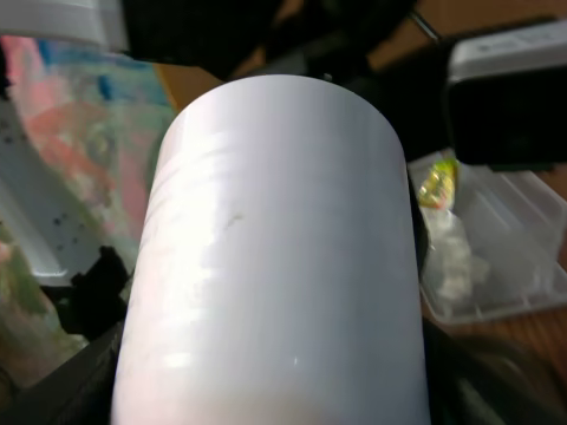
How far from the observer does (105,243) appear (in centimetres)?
45.2

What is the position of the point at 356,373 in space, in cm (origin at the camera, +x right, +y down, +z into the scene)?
(1.2, 2.7, 6.5)

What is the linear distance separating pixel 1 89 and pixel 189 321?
388 millimetres

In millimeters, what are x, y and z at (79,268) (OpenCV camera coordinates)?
(-226, 62, 412)

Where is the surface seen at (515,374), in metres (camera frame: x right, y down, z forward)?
(0.205, 0.144, 0.349)

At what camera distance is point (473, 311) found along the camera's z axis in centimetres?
41.5

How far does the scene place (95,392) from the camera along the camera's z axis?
0.245 ft

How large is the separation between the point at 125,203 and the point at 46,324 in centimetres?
73.0

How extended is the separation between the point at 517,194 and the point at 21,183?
0.522 meters

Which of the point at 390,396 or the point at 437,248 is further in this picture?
the point at 437,248

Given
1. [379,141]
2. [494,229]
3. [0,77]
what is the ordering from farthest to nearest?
[494,229] → [0,77] → [379,141]

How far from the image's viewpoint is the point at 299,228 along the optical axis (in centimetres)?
7.3

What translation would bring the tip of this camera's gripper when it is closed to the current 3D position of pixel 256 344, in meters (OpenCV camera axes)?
(0.001, -0.012, -0.031)

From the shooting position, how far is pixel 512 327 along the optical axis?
15.43 inches

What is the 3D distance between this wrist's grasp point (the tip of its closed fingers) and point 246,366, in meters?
0.033

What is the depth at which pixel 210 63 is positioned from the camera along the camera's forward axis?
0.204 metres

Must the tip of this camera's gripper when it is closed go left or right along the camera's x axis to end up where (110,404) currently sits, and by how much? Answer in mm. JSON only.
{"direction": "left", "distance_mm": 30}

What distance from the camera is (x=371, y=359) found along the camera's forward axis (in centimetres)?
6.8

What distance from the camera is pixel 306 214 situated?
2.94 inches

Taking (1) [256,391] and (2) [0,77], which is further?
(2) [0,77]

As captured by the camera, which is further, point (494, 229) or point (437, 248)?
point (494, 229)

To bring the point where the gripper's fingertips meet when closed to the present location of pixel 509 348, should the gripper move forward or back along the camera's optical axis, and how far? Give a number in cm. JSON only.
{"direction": "forward", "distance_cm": 27.9}

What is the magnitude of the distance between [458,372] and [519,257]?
44.8 centimetres

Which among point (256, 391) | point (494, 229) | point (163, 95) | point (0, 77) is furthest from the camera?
point (163, 95)

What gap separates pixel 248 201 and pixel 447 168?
1.832ft

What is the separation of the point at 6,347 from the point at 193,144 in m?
1.929

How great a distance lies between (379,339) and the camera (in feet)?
0.232
